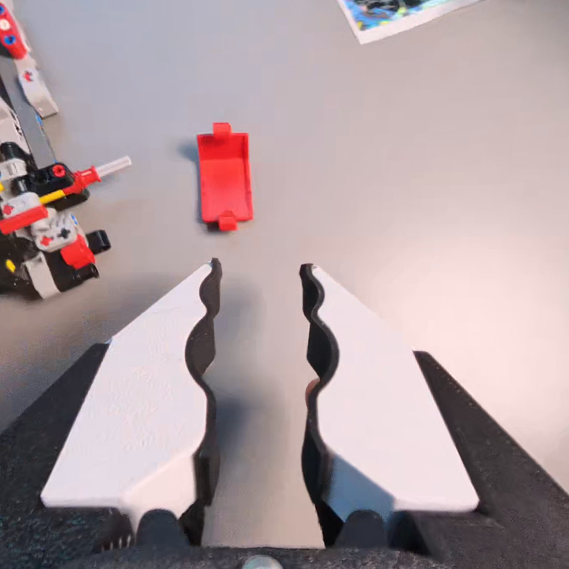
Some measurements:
Is the surface at (37, 512) nearer the camera than the surface at (530, 289) is?
[1] Yes
[2] No
1
Where along the depth axis is the surface at (352, 275), counting from the camera?
[1] 35.6 cm
[2] 65.5 cm
[3] 10.6 cm
[4] 19.4 cm
4
Give the range difference of the surface at (256, 10) relative to the surface at (328, 513).
[1] 5.1 cm
[2] 1.4 cm
[3] 2.7 cm
[4] 0.8 cm
1
What's the depth to the surface at (155, 72)?
[1] 172.4 cm
[2] 84.8 cm
[3] 20.5 cm
[4] 41.7 cm
3
Could you work out the distance between the surface at (352, 275) and the surface at (435, 275)?
[1] 2.6 cm
[2] 4.1 cm
2
How far back from the lens is the surface at (435, 275)?
[1] 11.1 cm
[2] 62.5 cm
[3] 35.2 cm
[4] 19.8 cm
4
How far do you reckon the surface at (530, 289) is from the surface at (256, 10)?
[1] 9.6 cm
[2] 4.6 cm
[3] 2.2 cm
[4] 20.2 cm
4
If I drew a straight line from the surface at (155, 72) to the surface at (328, 513), how long would it be?
[1] 14.0 cm
[2] 22.7 cm
[3] 8.7 cm
[4] 36.6 cm
2
